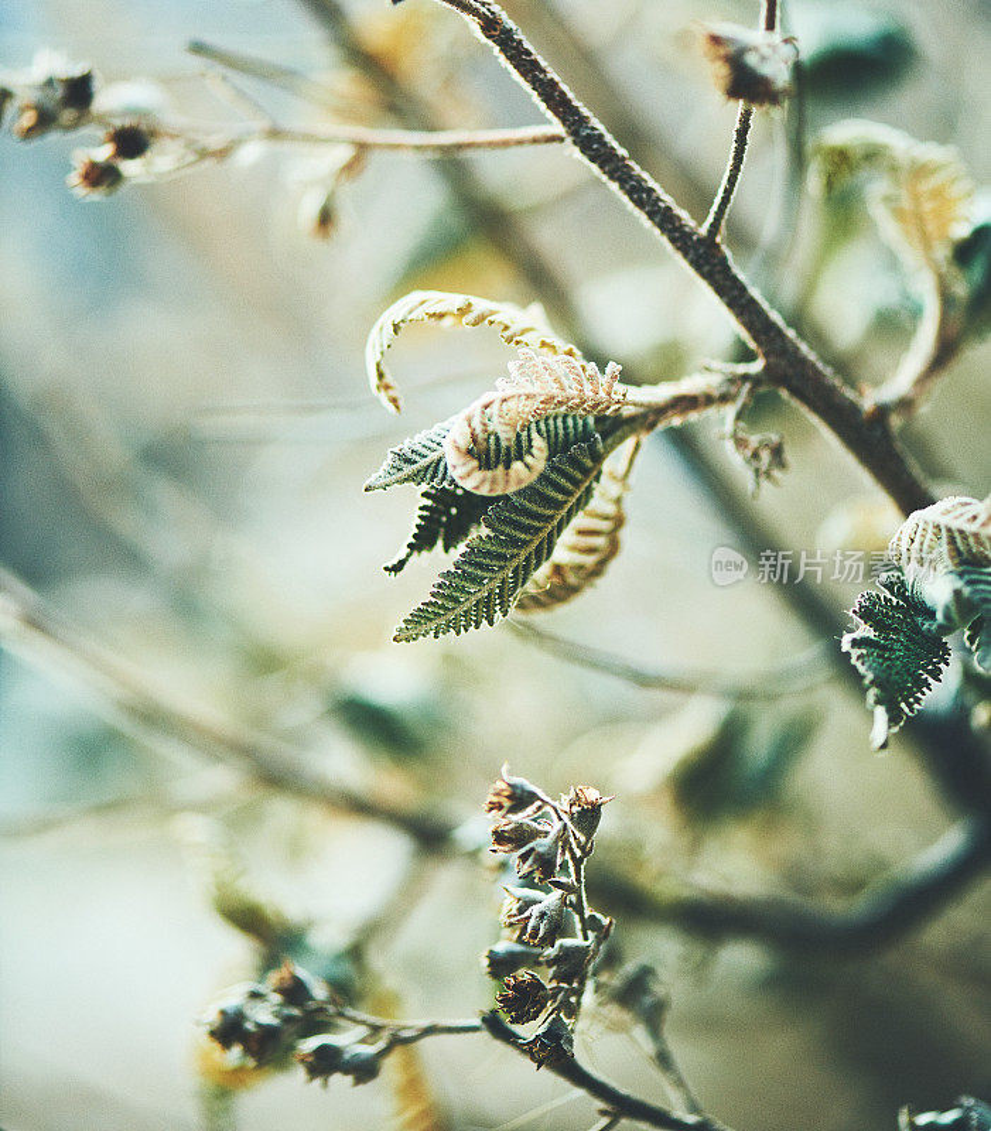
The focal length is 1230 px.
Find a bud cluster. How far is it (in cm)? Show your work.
Location: (544, 911)
Opposite edges: (536, 786), (547, 1063)
Apparent size = √((547 - 536)² + (1063 - 786)²) = 277 px
True size ≈ 2.8 cm
Depth = focal length · true size / apparent size = 1230 · 2.8 / 277 = 12.4 cm
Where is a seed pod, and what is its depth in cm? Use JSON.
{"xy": [751, 62], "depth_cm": 11.0}
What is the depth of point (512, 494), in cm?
12.4
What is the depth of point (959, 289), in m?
0.165
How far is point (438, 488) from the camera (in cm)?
12.5
